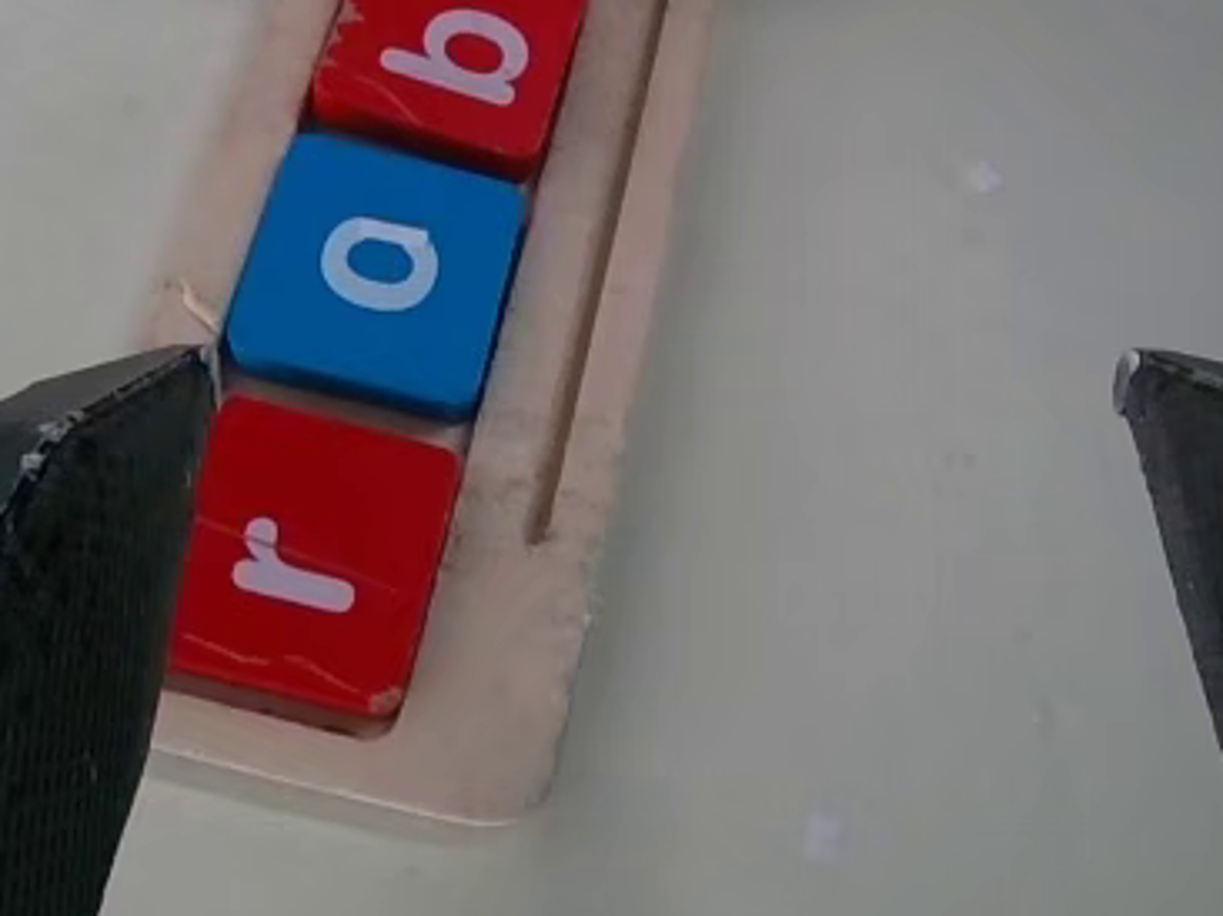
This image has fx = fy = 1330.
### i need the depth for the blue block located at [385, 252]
Looks like 16.0cm.

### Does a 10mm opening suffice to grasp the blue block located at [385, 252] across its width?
No

